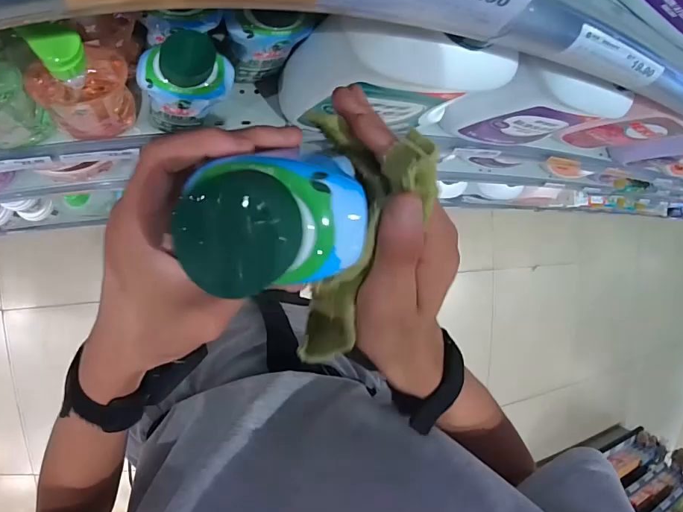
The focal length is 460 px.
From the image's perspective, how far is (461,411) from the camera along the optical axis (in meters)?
0.330

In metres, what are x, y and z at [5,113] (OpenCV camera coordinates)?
(-0.283, -0.135, 0.308)

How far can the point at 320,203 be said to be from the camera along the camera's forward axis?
0.170 meters

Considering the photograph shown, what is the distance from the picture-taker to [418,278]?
0.225m

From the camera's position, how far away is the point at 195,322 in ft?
0.677

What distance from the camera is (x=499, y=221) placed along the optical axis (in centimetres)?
193.7

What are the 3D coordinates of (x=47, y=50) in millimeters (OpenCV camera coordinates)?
(-186, -146, 239)

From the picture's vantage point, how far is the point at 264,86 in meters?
0.494

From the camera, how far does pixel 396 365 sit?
269 millimetres

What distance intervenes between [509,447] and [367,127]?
0.952 ft

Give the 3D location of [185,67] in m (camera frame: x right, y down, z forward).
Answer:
(-0.115, -0.152, 0.325)

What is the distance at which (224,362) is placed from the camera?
41.3 cm

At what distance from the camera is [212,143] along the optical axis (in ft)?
0.588
